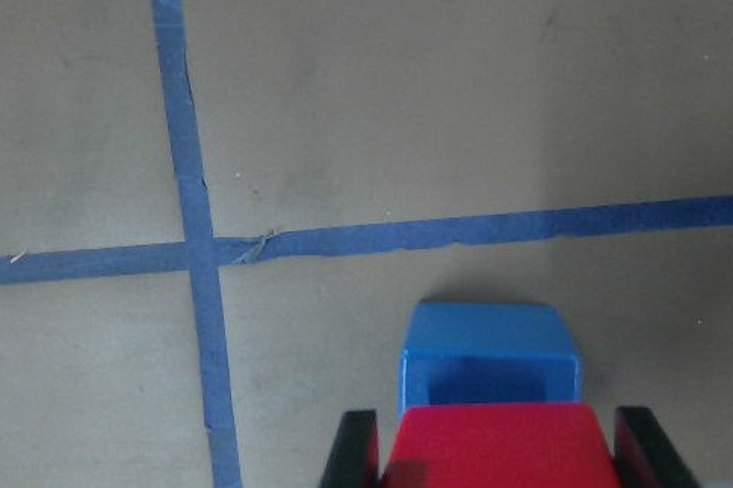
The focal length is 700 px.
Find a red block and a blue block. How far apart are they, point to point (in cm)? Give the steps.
Red block: pixel (499, 476), depth ≈ 14.4 cm
Blue block: pixel (490, 357), depth ≈ 19.0 cm
Difference across the image ≈ 1.4 cm
Depth difference = 19.0 - 14.4 = 4.6 cm
Total distance = √(difference across the image² + depth difference²) = √(1.4² + 4.6²) = 4.8 cm
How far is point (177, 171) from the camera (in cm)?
23.7
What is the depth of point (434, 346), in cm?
19.5
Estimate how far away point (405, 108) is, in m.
0.232
